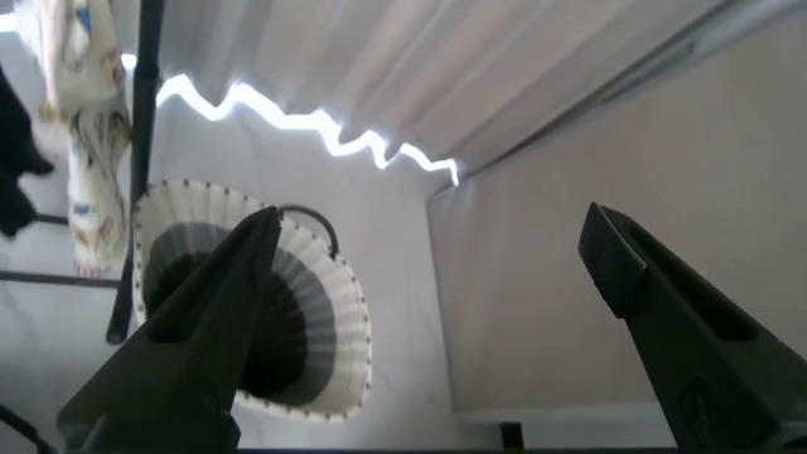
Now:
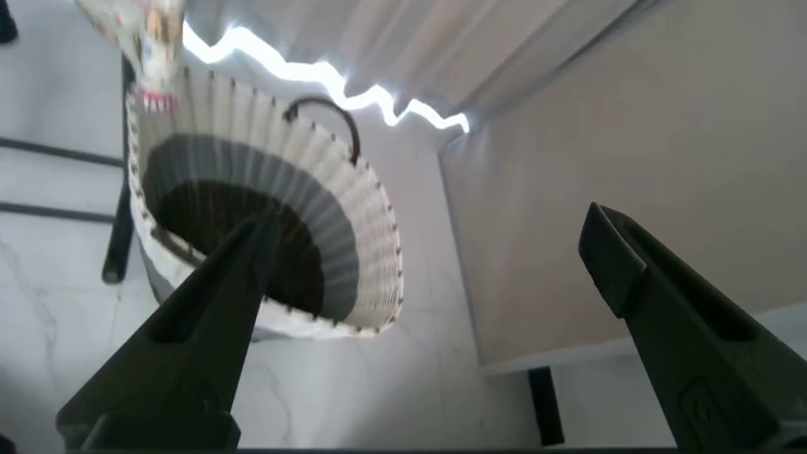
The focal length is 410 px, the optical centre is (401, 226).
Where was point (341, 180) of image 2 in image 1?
[322, 266]
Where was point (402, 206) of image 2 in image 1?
[388, 257]
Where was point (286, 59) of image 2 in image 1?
[285, 112]
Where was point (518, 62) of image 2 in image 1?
[506, 121]
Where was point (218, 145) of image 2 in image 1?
[214, 230]
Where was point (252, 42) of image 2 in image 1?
[253, 96]
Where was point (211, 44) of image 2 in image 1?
[216, 105]
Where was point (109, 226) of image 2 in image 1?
[112, 292]
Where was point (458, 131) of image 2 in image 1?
[446, 181]
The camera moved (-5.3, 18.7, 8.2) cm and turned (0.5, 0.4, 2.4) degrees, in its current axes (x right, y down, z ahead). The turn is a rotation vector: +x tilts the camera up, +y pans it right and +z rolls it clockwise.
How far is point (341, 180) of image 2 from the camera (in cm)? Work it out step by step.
Same point in image 1: (322, 266)
Lens distortion: small
Corrected for the turn = (322, 266) rotated by (-0.5, -0.4, -2.4) degrees = (321, 273)
Parallax in y = 273 - 180 = 93 px
Pixels from centre = 273 - 226 = 47 px
Depth = (focal length * move down - pixels from centre * move ahead) / parallax = (410 * 18.7 - 47 * 8.2) / 93 = (7667 - 385.4) / 93 = 7281.6 / 93 = 78.3 cm
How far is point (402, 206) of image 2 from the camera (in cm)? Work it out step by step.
Same point in image 1: (388, 257)
Lens distortion: small
Corrected for the turn = (388, 257) rotated by (-0.5, -0.4, -2.4) degrees = (387, 261)
Parallax in y = 261 - 206 = 55 px
Pixels from centre = 261 - 226 = 35 px
Depth = (focal length * move down - pixels from centre * move ahead) / parallax = (410 * 18.7 - 35 * 8.2) / 55 = (7667 - 287) / 55 = 7380 / 55 = 134.2 cm
